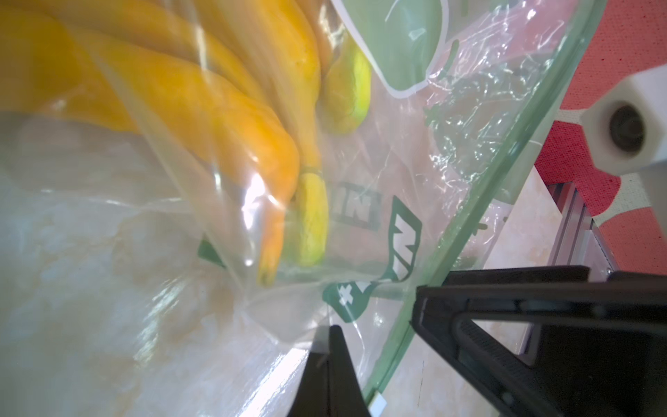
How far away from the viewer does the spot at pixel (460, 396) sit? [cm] 19.6
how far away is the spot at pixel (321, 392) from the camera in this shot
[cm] 6.2
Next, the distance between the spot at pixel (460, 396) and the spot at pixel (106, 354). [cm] 24.6
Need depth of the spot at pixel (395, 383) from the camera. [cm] 17.0
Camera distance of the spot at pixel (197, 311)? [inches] 4.9
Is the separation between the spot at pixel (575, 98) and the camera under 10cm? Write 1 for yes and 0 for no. 0
